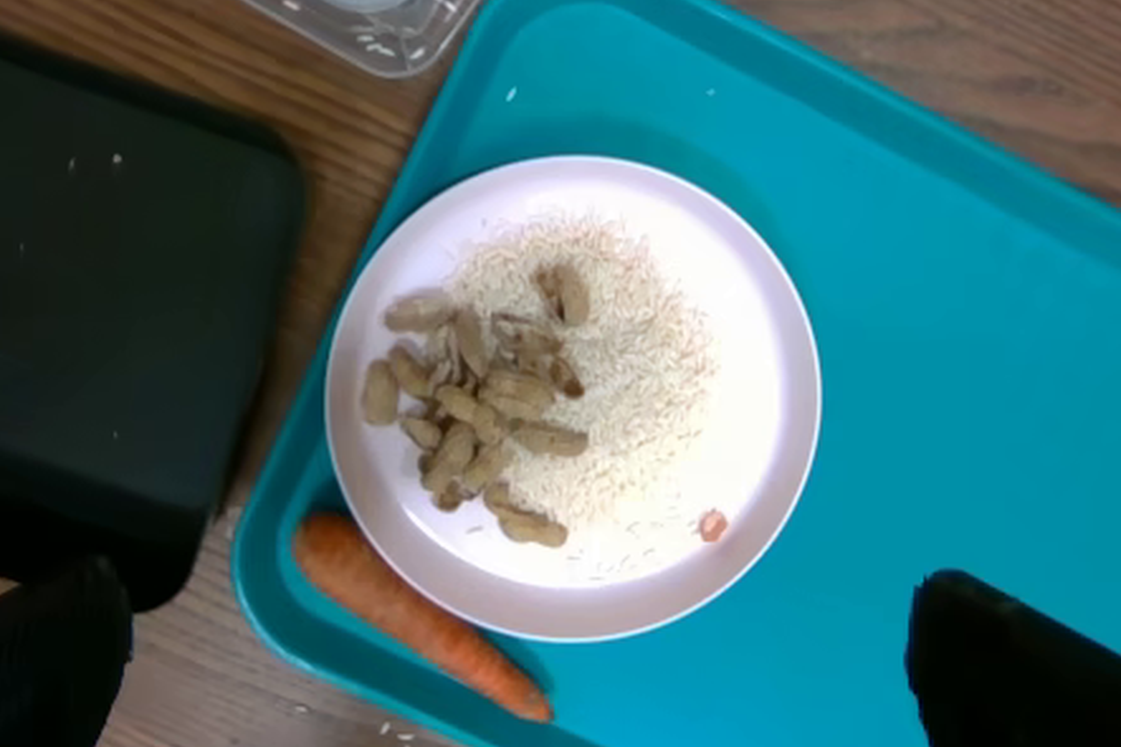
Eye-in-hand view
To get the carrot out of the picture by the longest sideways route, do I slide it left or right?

right

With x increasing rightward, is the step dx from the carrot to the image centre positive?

yes

